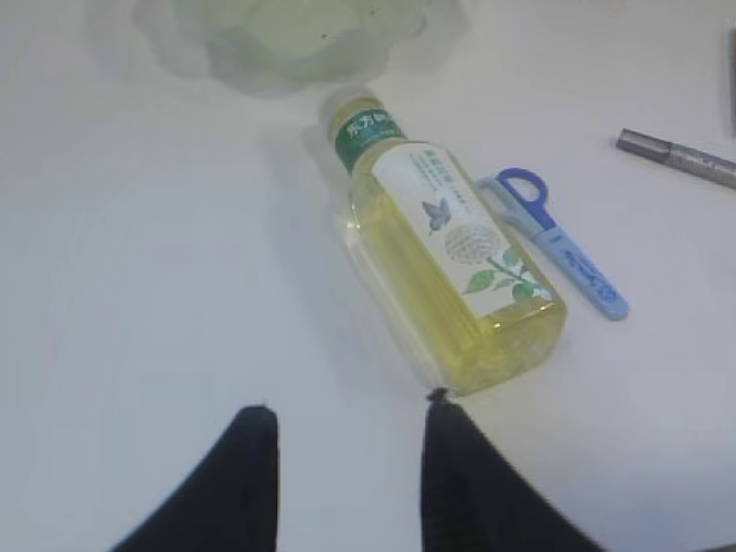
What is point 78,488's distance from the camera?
0.357 meters

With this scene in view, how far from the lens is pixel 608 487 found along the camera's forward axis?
37.1 centimetres

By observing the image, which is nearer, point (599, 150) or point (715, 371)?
point (715, 371)

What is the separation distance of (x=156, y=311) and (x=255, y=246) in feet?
0.234

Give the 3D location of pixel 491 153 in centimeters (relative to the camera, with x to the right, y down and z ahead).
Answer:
(8.3, -8.3, 50.7)

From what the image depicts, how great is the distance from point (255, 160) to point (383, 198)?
0.129 metres

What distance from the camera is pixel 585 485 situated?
371 mm

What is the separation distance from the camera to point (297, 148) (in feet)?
1.651

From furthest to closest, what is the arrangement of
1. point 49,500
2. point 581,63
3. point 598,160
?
point 581,63
point 598,160
point 49,500

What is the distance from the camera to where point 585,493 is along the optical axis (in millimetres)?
369

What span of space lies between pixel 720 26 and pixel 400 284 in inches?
15.00

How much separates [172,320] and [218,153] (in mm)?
135

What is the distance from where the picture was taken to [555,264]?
17.69 inches

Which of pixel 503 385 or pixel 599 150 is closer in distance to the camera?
pixel 503 385

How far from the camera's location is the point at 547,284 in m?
0.370

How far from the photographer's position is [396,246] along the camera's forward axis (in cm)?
39.4

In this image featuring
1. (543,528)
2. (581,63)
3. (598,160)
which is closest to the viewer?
(543,528)

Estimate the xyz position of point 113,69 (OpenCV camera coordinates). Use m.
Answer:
(-0.188, -0.152, 0.545)

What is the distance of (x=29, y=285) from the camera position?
42.6 centimetres

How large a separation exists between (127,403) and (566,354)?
235 mm

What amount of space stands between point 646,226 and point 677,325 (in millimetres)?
73

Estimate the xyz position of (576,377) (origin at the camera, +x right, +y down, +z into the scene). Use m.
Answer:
(0.111, 0.054, 0.406)

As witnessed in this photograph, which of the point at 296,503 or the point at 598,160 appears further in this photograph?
the point at 598,160
